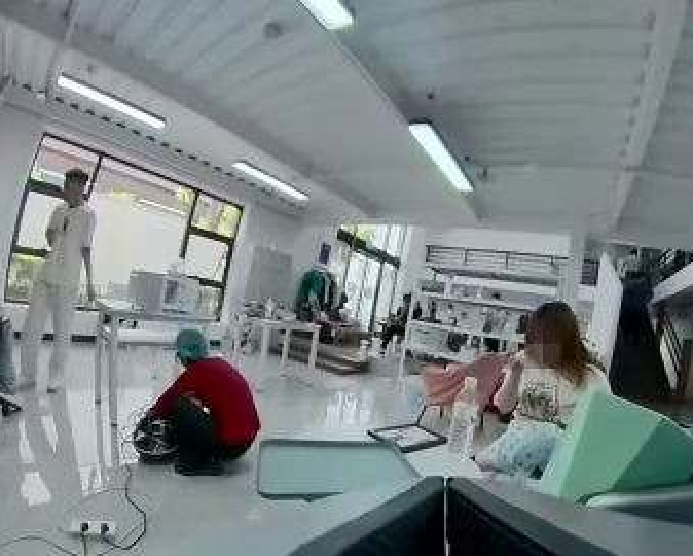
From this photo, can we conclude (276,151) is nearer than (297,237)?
Yes

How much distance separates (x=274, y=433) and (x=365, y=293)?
3.92 meters

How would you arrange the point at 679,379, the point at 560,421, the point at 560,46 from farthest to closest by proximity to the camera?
the point at 679,379, the point at 560,46, the point at 560,421

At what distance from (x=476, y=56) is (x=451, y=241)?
394.0 centimetres

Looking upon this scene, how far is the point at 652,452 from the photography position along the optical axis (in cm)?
6.6

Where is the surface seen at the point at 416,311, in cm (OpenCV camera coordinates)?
(96.7, 47.0, 430.1)

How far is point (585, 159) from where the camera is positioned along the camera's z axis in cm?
237.4

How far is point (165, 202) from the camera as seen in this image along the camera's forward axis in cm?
481.8

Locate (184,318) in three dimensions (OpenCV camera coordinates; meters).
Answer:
(-1.168, 0.255, 2.236)

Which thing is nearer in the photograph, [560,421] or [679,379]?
[560,421]

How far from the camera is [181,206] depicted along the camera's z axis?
197.51 inches

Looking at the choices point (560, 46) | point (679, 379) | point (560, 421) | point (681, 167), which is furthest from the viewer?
point (679, 379)

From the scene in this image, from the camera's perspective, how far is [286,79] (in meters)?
2.67

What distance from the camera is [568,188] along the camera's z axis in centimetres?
295.4

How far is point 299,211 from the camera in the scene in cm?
595.0

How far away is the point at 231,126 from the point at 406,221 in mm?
2893

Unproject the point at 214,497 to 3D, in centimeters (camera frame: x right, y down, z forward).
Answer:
(-72.1, 103.7, 135.0)

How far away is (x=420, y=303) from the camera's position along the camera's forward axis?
14.046 feet

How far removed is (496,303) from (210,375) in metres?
3.25

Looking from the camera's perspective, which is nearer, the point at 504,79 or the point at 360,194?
the point at 504,79

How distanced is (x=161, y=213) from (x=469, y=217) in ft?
15.33

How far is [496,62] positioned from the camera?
5.955ft

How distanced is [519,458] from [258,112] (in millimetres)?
3758
